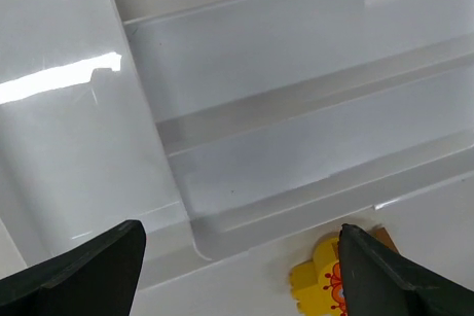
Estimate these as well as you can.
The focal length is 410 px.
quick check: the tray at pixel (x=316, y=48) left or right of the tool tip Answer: For the tray at pixel (x=316, y=48), it's right.
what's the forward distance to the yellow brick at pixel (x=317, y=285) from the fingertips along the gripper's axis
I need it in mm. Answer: Still 59mm.
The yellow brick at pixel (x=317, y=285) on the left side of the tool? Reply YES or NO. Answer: NO.
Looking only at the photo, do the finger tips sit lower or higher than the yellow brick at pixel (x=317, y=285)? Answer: The finger tips are higher in the photo.
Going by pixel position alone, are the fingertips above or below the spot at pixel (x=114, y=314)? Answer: The fingertips appear above the spot at pixel (x=114, y=314) in the photo.
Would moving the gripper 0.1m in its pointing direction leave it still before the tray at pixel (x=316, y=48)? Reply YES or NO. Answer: YES.
